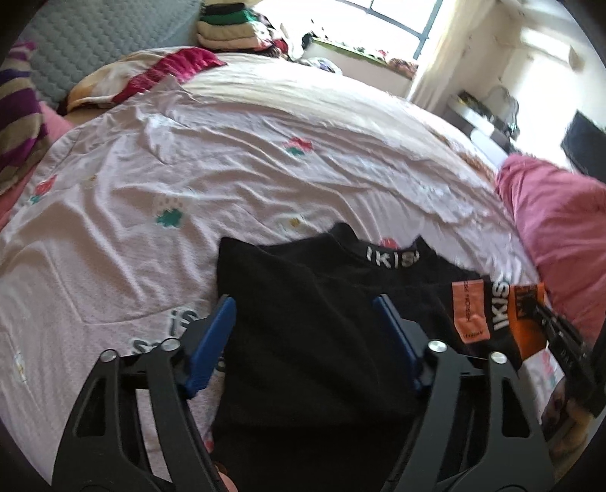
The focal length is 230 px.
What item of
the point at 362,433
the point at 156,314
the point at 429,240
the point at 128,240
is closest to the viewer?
the point at 362,433

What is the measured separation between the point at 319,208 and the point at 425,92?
281.8cm

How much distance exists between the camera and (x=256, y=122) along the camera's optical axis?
0.435 m

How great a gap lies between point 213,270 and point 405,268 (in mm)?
232

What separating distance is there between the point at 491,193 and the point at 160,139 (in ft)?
3.133

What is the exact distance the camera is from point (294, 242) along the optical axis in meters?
0.255

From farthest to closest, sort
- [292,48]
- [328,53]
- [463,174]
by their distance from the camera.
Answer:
1. [328,53]
2. [292,48]
3. [463,174]

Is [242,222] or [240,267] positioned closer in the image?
[240,267]

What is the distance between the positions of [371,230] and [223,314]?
0.272 meters

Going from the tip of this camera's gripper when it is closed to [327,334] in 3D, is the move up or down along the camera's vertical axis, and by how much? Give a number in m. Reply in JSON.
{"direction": "down", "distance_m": 0.042}

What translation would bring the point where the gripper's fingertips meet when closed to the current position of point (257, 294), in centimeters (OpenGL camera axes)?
(-3.7, -0.8, -5.4)

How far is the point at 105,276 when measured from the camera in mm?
171

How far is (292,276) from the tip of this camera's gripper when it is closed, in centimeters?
7.4

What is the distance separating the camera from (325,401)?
139 millimetres

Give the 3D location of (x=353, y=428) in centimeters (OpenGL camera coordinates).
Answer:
(3.8, -14.2, -13.3)

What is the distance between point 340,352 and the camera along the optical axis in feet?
0.569

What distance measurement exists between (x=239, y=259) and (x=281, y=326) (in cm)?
6.8

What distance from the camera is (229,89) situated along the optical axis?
1.885 feet

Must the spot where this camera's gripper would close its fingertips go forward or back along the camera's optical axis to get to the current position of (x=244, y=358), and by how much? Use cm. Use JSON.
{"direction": "forward", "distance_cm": 2.5}

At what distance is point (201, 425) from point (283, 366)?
0.082 m

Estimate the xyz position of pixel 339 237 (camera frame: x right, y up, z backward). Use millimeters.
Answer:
(43, 5, -269)

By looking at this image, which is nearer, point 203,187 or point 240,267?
point 240,267

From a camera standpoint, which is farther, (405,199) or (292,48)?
(292,48)

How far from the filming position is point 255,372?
5.88 inches

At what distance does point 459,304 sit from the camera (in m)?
0.248

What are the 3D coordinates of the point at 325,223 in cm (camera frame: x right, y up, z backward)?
(3.0, 2.5, -30.5)

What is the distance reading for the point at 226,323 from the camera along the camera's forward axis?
9.8cm
